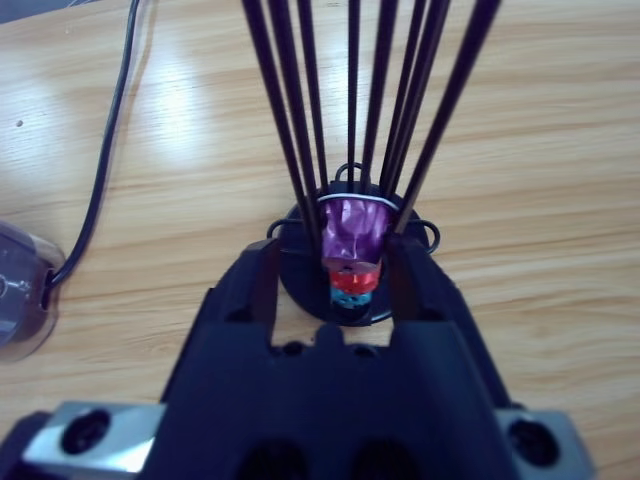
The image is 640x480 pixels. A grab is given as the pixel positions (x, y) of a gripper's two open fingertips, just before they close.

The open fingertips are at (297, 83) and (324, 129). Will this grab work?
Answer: Yes

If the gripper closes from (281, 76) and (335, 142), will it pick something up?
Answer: Yes

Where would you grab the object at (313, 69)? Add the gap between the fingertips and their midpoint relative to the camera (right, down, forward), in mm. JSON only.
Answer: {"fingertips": [[287, 117], [340, 115]], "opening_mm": 22, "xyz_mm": [-6, -58, 126]}

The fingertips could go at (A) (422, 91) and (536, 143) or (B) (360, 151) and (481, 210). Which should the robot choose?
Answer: B

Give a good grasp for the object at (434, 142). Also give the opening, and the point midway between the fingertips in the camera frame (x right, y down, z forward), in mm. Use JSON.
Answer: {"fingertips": [[378, 178], [448, 203]], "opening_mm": 28, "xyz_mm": [31, -24, 111]}

